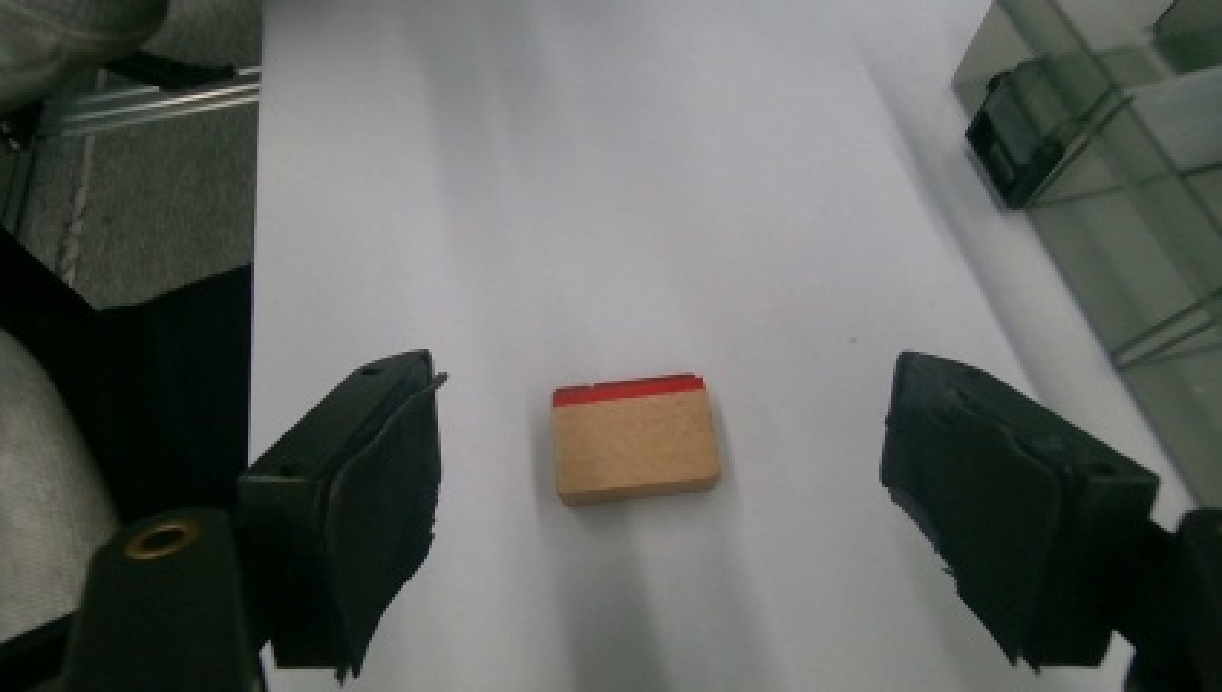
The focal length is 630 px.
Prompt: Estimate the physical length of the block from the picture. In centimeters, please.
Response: About 3.5 centimetres.

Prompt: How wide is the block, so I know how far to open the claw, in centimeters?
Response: About 2.5 centimetres.

